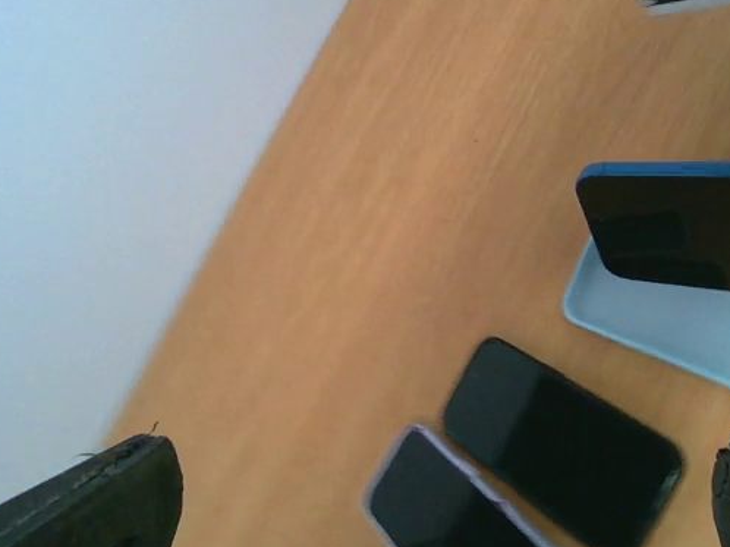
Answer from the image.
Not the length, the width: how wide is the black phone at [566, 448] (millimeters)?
74 millimeters.
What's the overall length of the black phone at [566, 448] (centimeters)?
14.7 centimeters.
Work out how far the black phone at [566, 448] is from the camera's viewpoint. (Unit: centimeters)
34.0 centimeters.
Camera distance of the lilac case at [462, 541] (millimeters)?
357 millimeters.
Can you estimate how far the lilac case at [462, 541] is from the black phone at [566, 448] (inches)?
3.6 inches.
